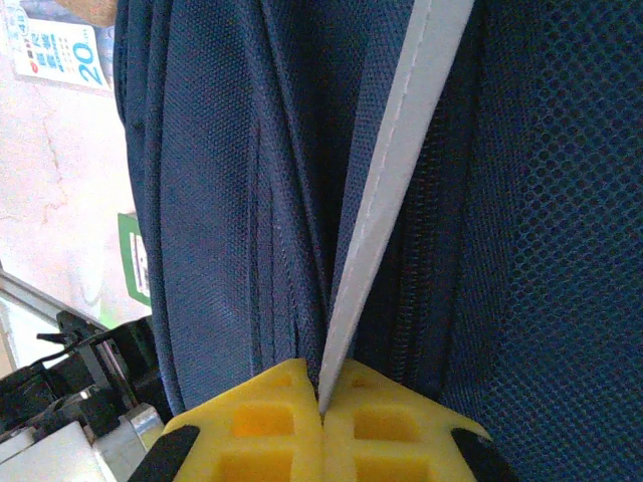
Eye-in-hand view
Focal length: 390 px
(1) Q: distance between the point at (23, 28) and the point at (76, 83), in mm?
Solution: 70mm.
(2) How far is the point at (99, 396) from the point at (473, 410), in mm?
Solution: 189mm.
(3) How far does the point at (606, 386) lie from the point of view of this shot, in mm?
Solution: 100mm.
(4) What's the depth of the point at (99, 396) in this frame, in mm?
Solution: 206mm.
